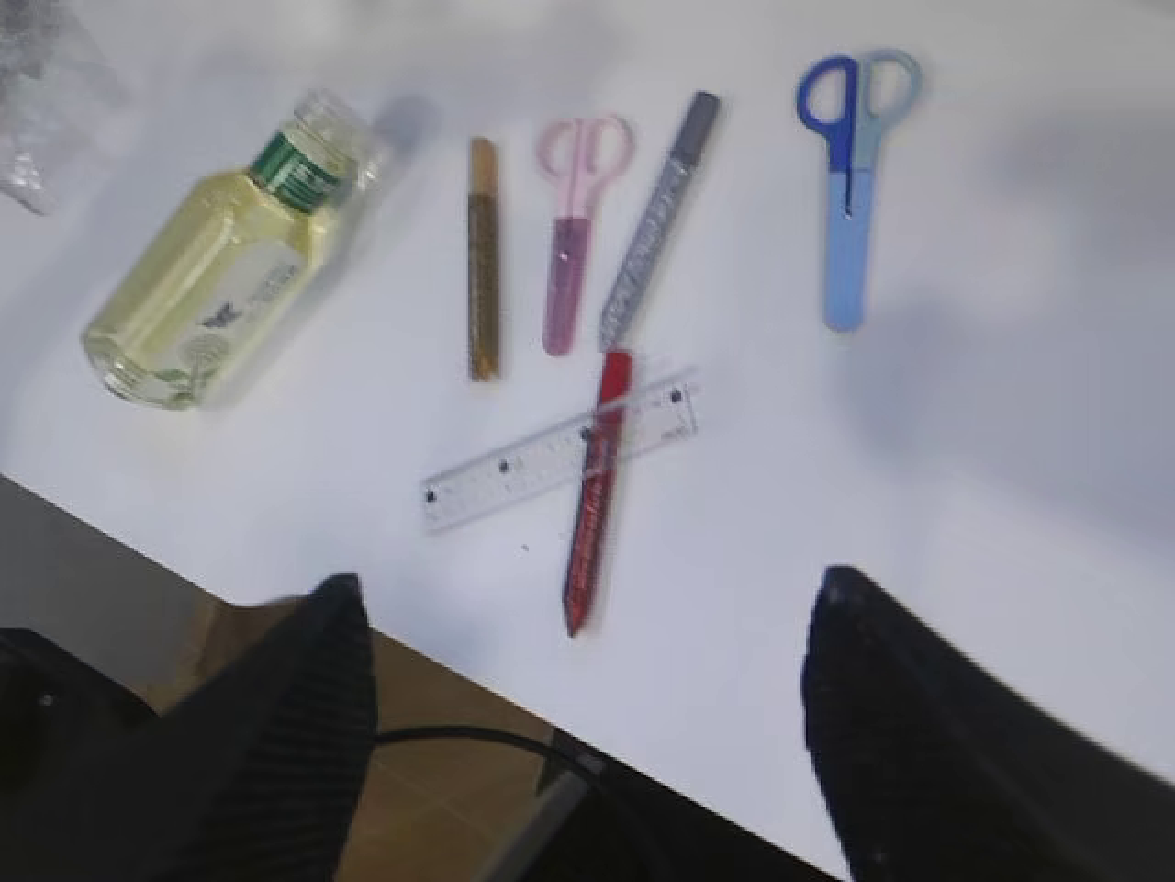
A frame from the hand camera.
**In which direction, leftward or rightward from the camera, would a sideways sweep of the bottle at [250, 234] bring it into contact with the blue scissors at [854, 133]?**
rightward

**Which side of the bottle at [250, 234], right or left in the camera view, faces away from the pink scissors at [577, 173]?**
left

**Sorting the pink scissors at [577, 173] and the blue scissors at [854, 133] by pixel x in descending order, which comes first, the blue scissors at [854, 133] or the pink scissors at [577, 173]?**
the blue scissors

